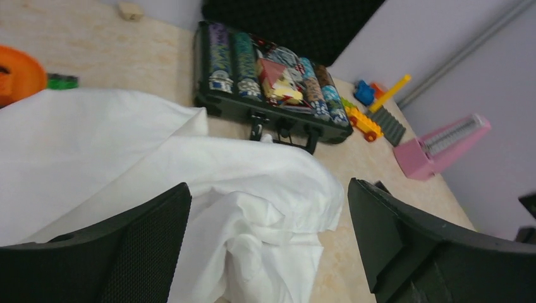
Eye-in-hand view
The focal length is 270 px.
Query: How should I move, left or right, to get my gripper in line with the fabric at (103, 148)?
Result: left
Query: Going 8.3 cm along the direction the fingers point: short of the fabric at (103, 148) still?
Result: yep
